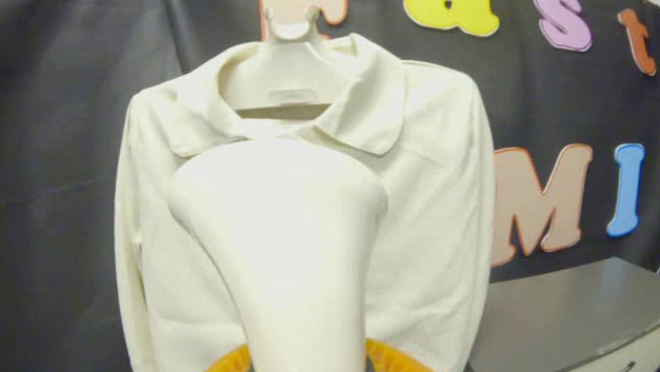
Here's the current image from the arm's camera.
the low cabinet near (583,335) camera depth = 355 mm
spatial distance point (96,293) to point (241,42) = 616 mm
point (241,42) observed depth = 655 mm
larger camera distance the cream collared shirt near (436,219) or point (96,149) = point (96,149)
depth to point (403,217) = 323 mm
point (34,292) z distance from camera = 338 mm
point (426,223) camera range = 323 mm
